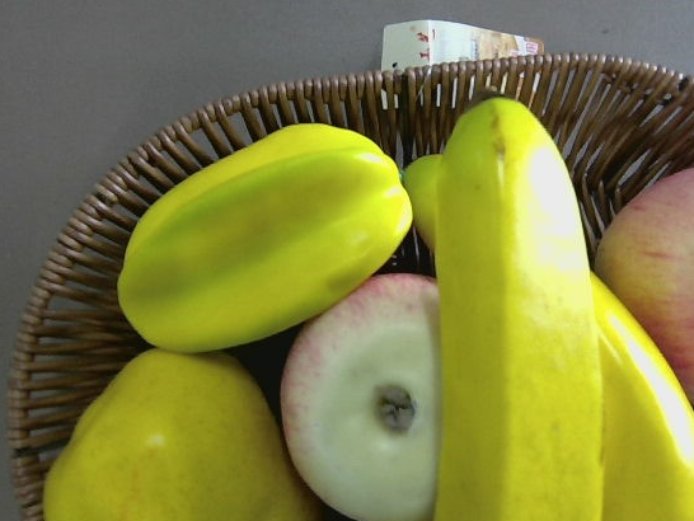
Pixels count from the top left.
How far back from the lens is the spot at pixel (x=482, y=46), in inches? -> 10.0 in.
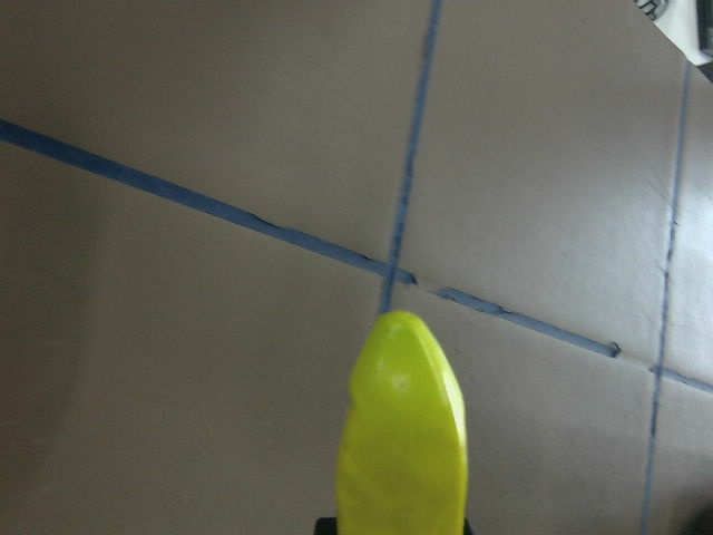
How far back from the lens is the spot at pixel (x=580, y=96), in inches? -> 21.3 in.
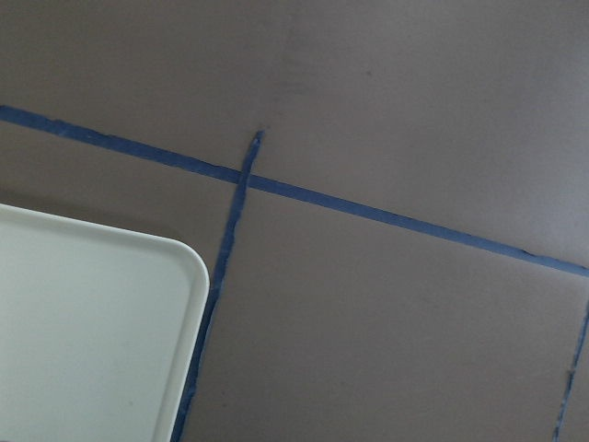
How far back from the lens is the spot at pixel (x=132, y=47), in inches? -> 11.5 in.
